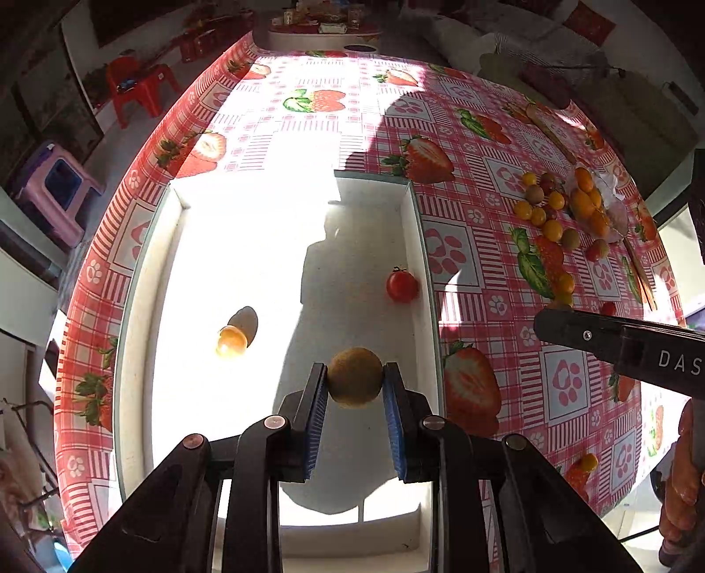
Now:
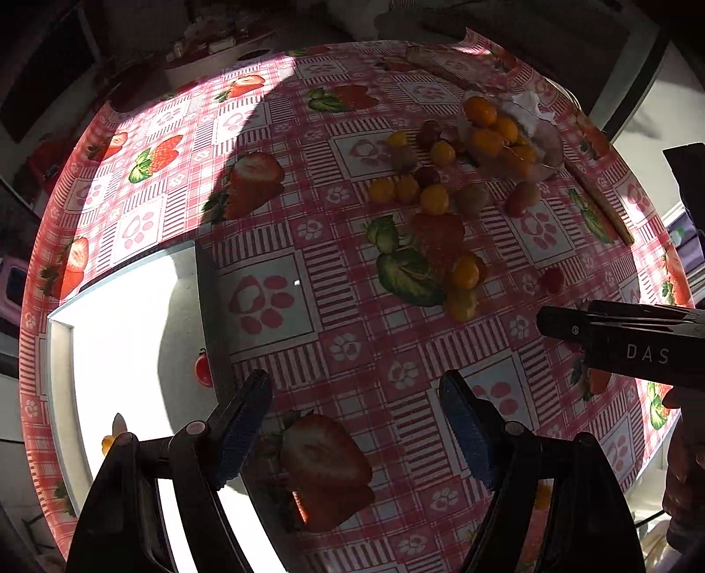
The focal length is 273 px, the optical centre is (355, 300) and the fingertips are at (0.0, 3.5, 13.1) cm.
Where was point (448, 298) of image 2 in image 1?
[554, 296]
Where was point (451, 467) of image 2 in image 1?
[544, 415]
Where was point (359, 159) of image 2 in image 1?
[503, 181]
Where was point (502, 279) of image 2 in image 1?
[581, 298]
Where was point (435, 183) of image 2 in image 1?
[553, 219]
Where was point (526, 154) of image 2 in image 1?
[606, 221]
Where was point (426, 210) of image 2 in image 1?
[546, 235]
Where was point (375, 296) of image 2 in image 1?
[516, 278]
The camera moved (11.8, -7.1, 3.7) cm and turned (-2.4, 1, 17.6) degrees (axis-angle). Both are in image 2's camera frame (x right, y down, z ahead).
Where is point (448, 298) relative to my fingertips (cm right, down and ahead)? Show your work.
In image 1: (554, 296)
Lens distortion: too large to triangulate
Depth by eye ≈ 17.6 cm
Right of the camera ≈ 6.2 cm
Down from the camera ≈ -0.2 cm
Offset = (right, down, depth) - fingertips = (6.2, -0.2, 17.6) - (0.0, 3.5, 13.1) = (6.2, -3.7, 4.5) cm
Between the fingers? no
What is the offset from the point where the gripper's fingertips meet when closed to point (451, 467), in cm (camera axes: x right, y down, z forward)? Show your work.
In image 1: (544, 415)
Lens distortion: too large to triangulate
Depth by eye ≈ 14.6 cm
Right of the camera ≈ 6.3 cm
Down from the camera ≈ 10.9 cm
Offset = (right, down, depth) - fingertips = (6.3, 10.9, 14.6) - (0.0, 3.5, 13.1) = (6.3, 7.4, 1.5) cm
Between the fingers? no
